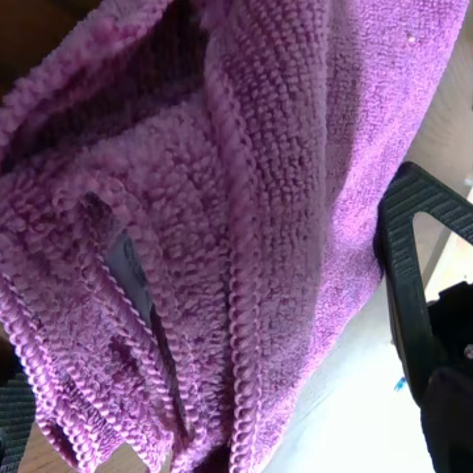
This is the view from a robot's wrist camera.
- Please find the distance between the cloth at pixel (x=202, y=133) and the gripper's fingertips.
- Roughly 2.2 inches
